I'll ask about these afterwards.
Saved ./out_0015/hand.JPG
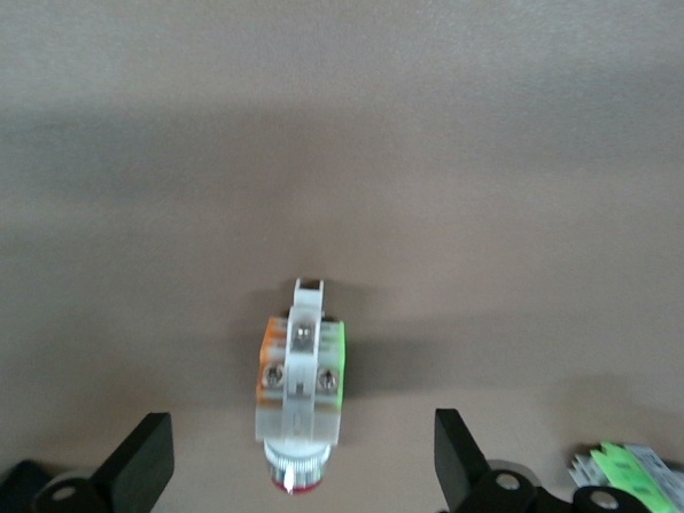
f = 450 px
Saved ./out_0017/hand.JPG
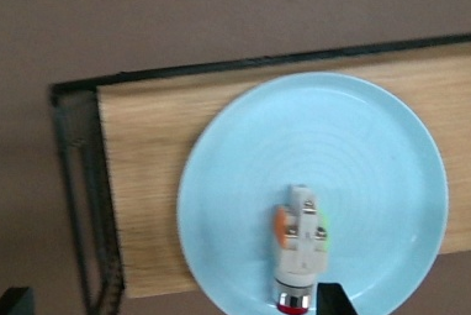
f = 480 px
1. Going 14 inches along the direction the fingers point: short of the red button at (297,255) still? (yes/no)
no
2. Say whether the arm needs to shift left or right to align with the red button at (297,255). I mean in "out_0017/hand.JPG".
right
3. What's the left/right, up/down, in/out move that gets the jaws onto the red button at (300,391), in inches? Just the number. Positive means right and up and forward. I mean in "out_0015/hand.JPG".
(+0.0, +0.7, -0.5)
